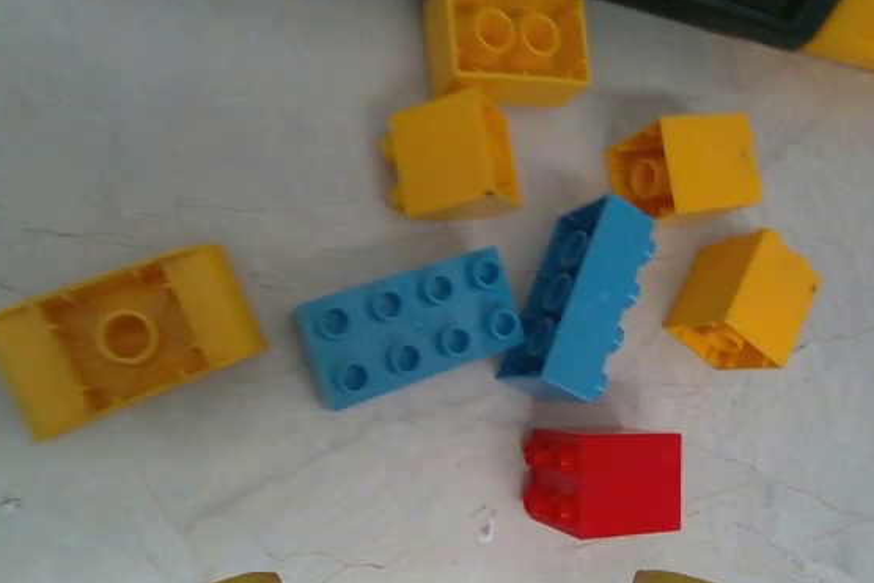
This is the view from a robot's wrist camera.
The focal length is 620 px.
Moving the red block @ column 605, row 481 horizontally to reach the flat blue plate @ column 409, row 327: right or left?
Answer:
Left
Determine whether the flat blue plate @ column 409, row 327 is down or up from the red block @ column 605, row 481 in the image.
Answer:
Up
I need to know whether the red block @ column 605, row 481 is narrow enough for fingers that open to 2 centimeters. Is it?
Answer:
No
